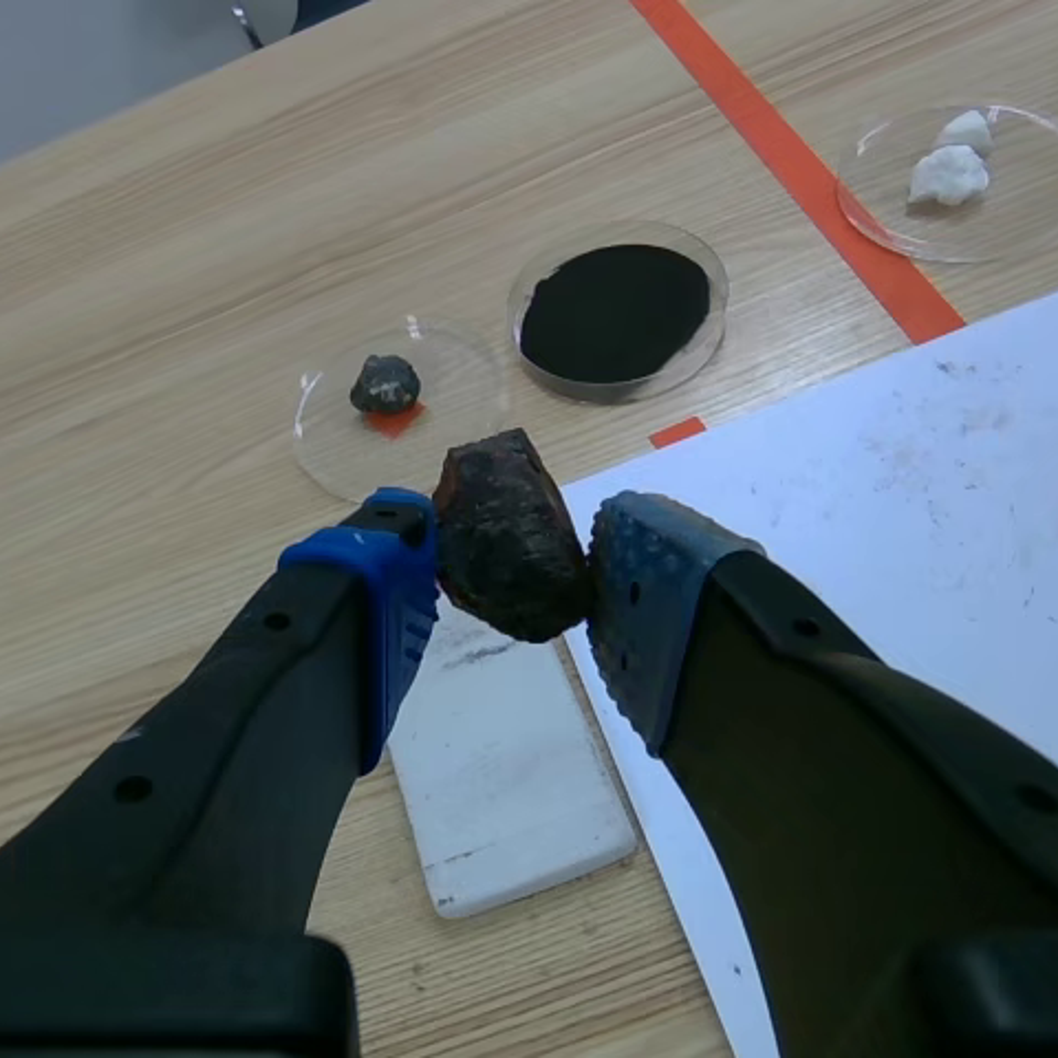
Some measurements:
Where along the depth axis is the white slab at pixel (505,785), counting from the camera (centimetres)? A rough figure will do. 27 centimetres.
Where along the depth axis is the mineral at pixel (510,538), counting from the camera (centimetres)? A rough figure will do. 14 centimetres.
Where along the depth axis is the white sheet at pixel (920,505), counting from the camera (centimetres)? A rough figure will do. 28 centimetres.
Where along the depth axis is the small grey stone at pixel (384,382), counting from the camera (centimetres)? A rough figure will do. 35 centimetres.
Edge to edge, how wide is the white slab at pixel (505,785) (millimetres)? 62 millimetres.
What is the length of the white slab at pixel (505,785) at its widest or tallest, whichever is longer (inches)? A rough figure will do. 4 inches.
